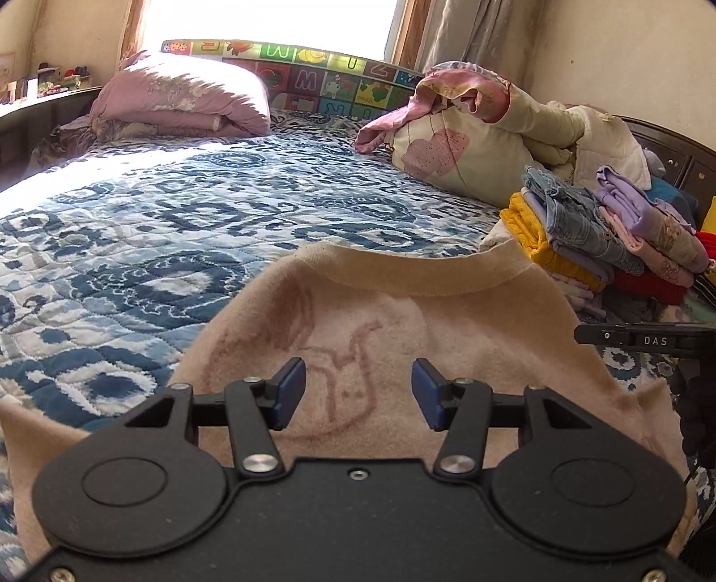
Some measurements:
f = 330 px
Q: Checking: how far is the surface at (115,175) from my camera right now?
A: The depth is 56.4 centimeters.
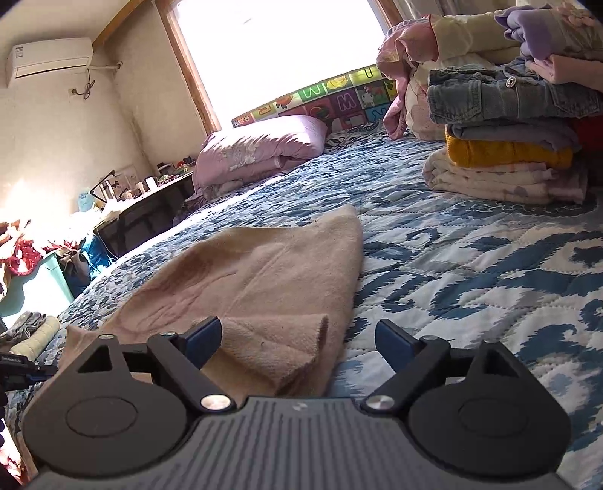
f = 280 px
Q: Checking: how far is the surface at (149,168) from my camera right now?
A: The depth is 218.8 centimeters.
